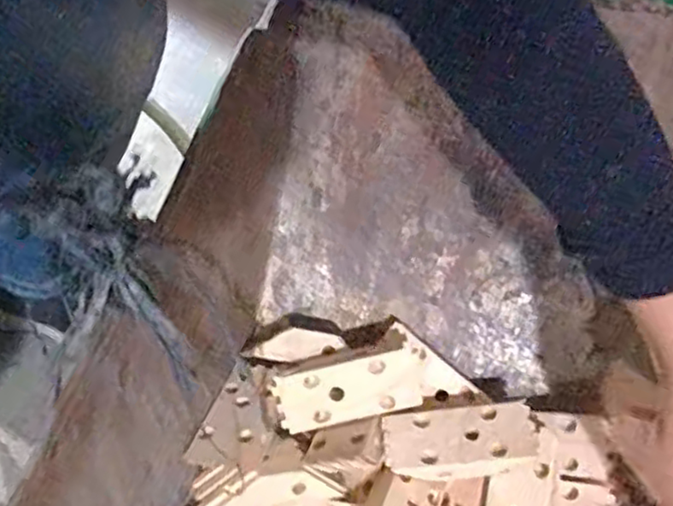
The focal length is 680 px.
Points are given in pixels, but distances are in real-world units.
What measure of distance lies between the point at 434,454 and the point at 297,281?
167 mm

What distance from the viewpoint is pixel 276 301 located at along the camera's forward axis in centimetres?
53.3

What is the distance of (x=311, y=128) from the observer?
49.1 cm

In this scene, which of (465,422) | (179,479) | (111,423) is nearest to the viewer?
(111,423)

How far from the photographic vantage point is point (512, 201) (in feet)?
1.584

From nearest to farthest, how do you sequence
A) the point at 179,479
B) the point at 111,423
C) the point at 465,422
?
the point at 111,423
the point at 179,479
the point at 465,422

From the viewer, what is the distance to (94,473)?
1.008 ft

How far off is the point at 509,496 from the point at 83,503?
0.272m

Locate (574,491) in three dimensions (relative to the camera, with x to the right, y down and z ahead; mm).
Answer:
(158, 159, 455)

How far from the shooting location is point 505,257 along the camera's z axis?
50.0 cm

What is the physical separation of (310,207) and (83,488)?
27.1cm

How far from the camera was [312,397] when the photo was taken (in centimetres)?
46.0

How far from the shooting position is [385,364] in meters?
0.452

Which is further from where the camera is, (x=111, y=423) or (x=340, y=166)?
(x=340, y=166)

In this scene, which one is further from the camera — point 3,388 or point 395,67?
point 3,388

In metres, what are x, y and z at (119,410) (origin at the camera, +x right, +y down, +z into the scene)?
(-0.099, 0.072, 0.312)

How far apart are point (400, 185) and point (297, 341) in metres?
0.135

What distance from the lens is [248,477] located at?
425 mm

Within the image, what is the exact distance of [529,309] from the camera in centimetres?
50.7

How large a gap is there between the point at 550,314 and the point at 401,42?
0.226 meters

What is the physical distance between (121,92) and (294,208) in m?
0.253

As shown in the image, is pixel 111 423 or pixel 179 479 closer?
pixel 111 423

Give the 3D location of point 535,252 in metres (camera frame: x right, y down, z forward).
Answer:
(0.144, 0.000, 0.495)
